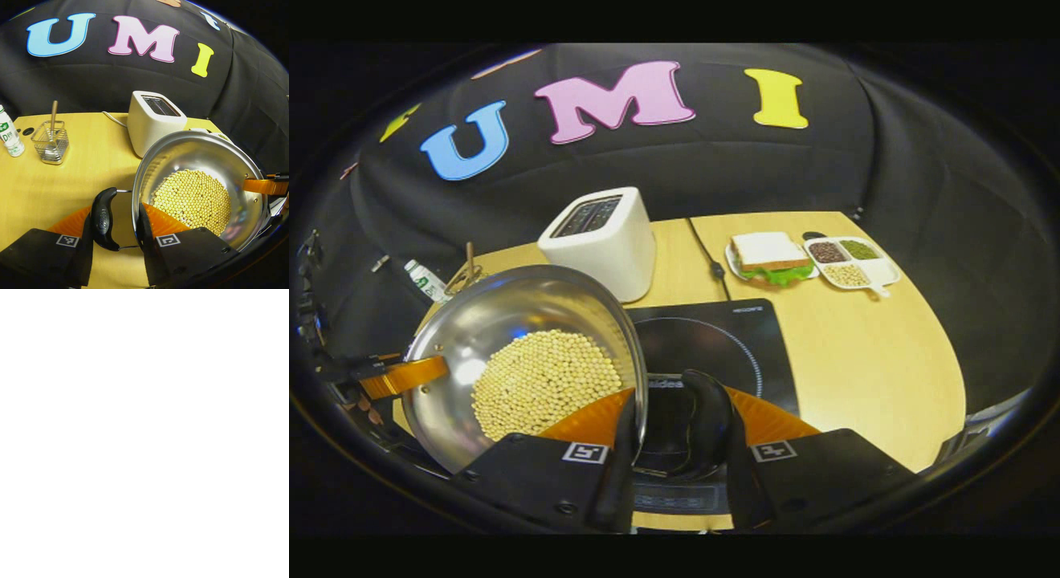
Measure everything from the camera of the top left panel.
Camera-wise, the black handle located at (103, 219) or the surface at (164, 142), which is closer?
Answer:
Going with the black handle located at (103, 219).
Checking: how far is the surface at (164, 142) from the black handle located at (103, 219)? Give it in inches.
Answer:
My estimate is 6 in.
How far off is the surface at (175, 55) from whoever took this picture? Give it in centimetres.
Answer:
The surface at (175, 55) sits about 55 cm away.
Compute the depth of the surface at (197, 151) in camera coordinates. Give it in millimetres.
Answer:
It's about 239 mm away.
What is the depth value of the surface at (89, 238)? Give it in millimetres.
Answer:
It's 62 mm away.
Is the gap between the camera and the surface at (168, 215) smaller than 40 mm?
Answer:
No
